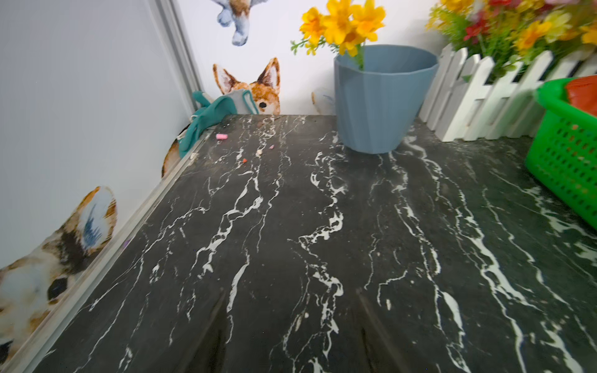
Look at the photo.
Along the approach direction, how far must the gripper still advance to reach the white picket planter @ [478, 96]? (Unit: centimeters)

26.3 cm

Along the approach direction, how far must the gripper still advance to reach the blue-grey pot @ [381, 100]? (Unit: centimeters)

22.0 cm

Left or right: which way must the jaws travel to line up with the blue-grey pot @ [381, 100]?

right

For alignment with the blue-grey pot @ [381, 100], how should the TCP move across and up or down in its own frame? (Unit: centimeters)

11.4 cm to the right, 5.5 cm up

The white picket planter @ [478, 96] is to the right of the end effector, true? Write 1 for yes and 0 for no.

1

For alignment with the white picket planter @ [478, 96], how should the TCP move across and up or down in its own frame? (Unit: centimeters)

27.3 cm to the right, 5.5 cm up

